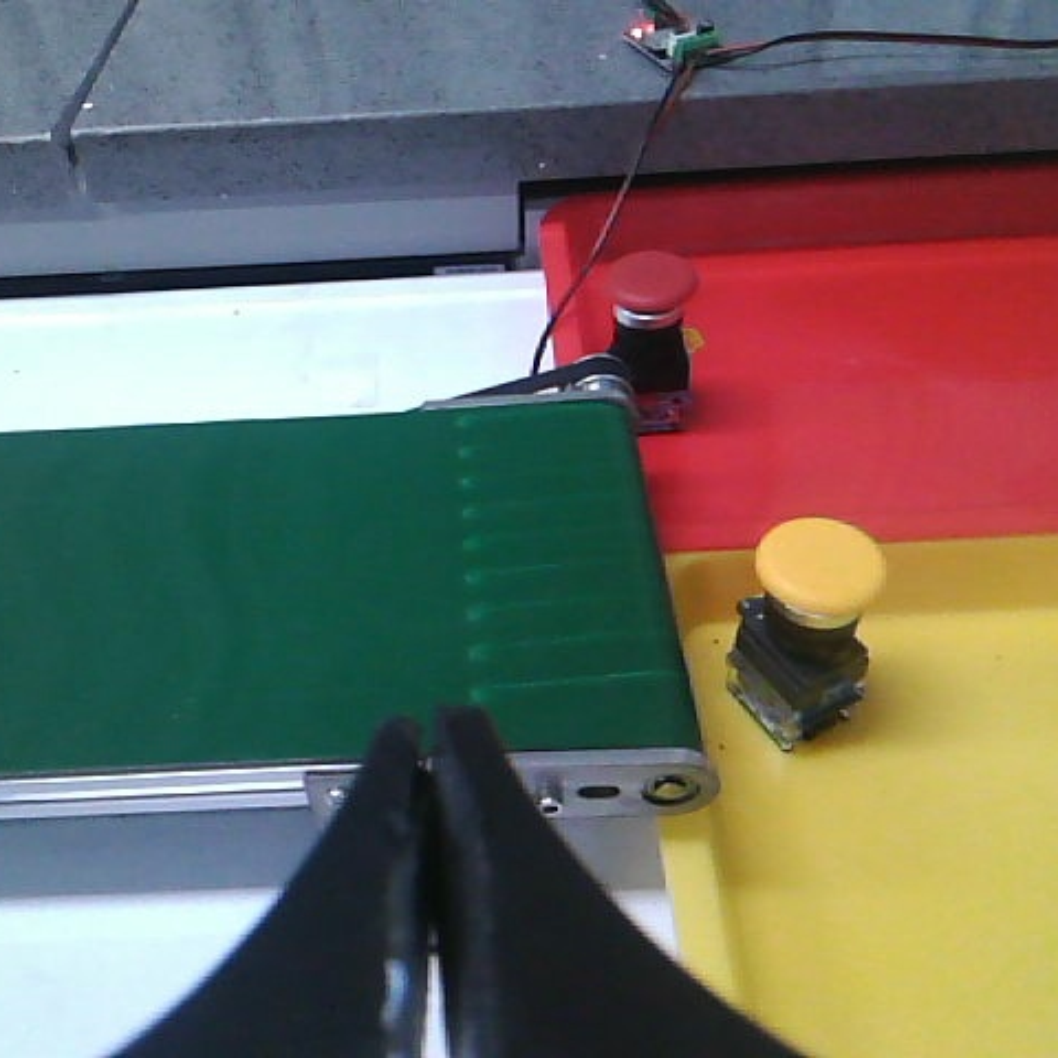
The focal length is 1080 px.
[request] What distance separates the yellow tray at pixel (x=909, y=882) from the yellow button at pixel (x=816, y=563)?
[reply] I'd say 10.2 cm.
